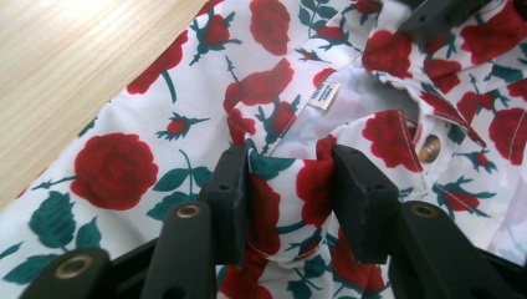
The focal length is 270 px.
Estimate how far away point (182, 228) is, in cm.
6.2
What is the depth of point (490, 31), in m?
0.151
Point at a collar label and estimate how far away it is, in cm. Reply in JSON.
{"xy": [323, 95], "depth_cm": 12.5}
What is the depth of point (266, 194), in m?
0.086
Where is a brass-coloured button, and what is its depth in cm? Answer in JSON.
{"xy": [428, 148], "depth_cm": 13.2}
